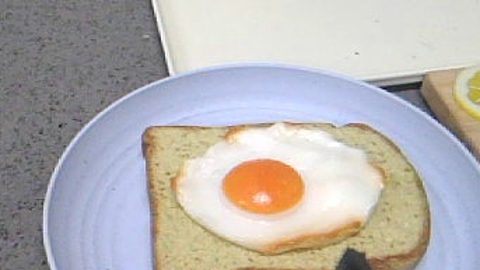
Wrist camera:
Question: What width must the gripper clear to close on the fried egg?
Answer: about 9.0 cm

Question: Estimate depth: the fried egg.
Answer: about 33.9 cm

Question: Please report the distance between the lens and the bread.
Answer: about 32.2 cm

